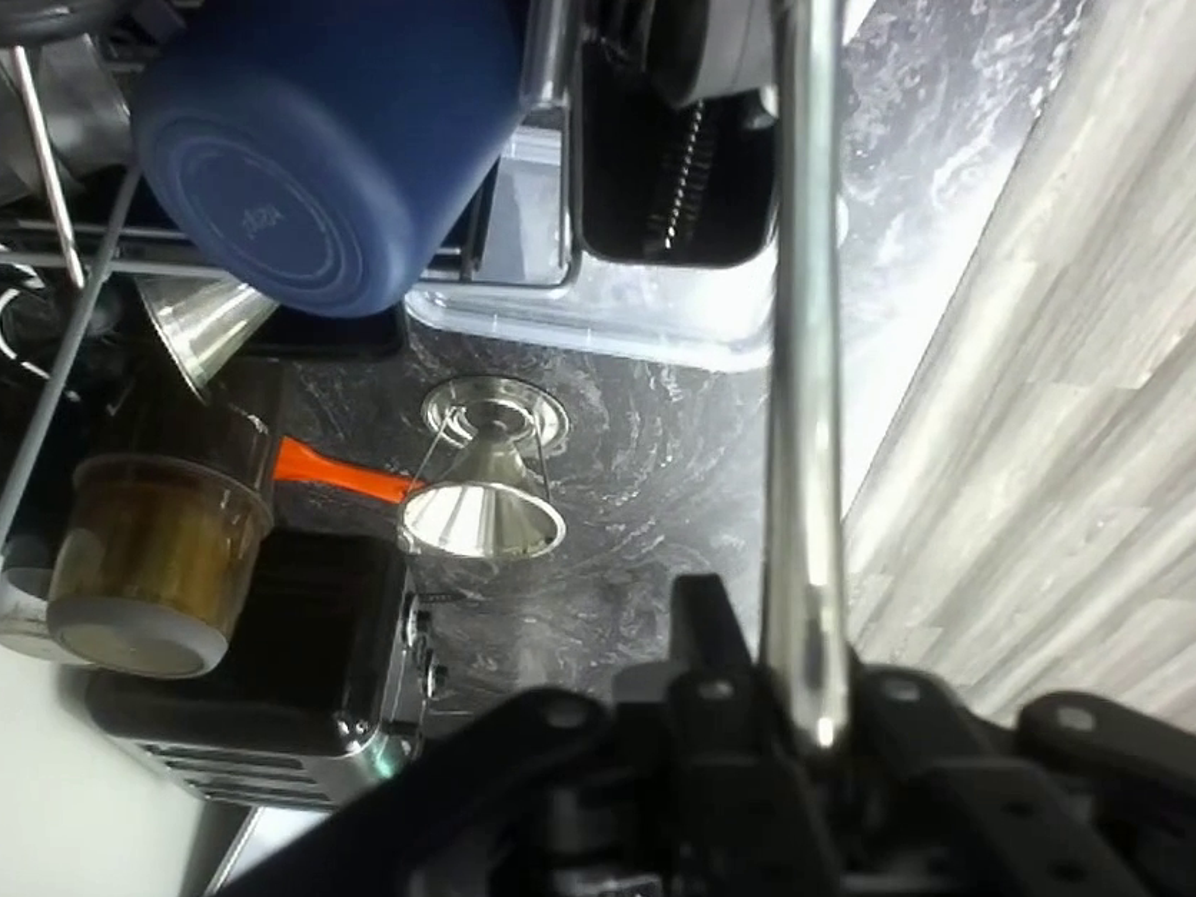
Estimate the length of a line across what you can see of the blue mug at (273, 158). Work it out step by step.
Real span ≈ 9.8 cm
Opposite edges: (139, 158), (495, 158)
Apparent span = 495 − 139 = 356 px
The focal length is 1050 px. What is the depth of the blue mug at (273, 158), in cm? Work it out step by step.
Distance from the camera = focal length × real span / apparent span = 1050 × 9.8 / 356 = 28.9 cm
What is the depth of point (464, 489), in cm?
68.3
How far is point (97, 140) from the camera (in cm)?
31.9
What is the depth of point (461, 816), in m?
0.102
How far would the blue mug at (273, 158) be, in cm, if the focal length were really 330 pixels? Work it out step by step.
Distance from the camera = focal length × real span / apparent span = 330 × 9.8 / 356 = 9.1 cm
